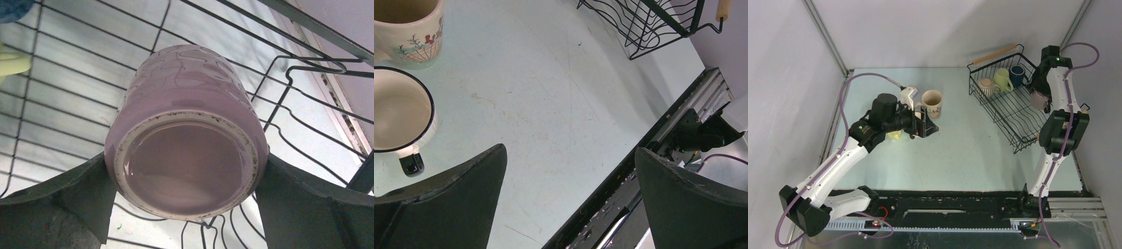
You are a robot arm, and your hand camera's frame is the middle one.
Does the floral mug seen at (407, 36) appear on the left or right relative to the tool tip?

left

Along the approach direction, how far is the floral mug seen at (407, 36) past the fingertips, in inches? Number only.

5.2

